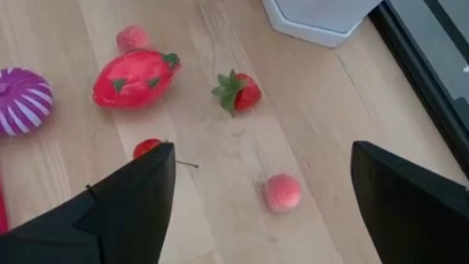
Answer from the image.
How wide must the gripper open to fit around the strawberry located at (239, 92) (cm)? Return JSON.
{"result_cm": 3.4}
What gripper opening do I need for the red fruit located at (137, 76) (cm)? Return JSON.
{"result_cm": 6.0}
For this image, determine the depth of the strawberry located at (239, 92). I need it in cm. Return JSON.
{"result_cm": 32.8}
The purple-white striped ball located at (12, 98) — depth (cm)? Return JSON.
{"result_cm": 27.6}
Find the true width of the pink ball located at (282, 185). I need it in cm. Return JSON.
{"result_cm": 2.9}
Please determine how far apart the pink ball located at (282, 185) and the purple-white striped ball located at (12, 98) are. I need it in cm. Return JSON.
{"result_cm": 22.1}
